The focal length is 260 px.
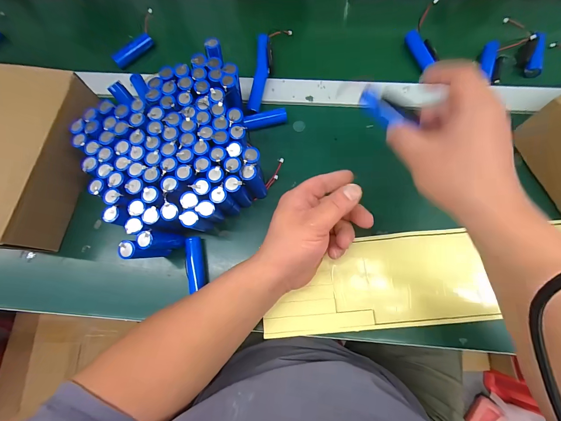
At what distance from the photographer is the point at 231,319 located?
245mm

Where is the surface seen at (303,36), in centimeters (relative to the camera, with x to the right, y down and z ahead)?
(7.5, -58.1, 86.6)

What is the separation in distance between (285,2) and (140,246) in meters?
0.89

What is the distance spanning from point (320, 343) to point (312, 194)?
1.029 feet

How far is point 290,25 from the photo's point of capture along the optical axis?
0.84m

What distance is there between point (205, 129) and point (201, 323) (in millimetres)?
199

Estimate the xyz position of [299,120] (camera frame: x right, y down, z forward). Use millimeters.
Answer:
(27, -125, 360)

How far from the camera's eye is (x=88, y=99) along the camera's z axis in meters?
0.32

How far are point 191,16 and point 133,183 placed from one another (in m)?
0.77

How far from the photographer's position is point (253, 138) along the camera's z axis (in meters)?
0.34

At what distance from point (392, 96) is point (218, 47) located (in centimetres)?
21.8

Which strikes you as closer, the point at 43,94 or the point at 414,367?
the point at 414,367

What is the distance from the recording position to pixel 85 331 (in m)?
0.53

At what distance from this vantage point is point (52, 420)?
204 millimetres

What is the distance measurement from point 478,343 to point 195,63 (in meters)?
0.44

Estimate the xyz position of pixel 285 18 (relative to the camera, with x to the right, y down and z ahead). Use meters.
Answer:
(0.017, -0.611, 0.829)

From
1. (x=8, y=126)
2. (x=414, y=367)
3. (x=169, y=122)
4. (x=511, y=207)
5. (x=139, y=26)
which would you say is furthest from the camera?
(x=139, y=26)

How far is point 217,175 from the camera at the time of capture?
0.27m

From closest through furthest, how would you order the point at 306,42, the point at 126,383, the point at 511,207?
the point at 511,207 → the point at 126,383 → the point at 306,42

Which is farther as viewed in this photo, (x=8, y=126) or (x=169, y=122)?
(x=8, y=126)

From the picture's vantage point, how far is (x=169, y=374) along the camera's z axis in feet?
0.74

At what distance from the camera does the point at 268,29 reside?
0.84 metres
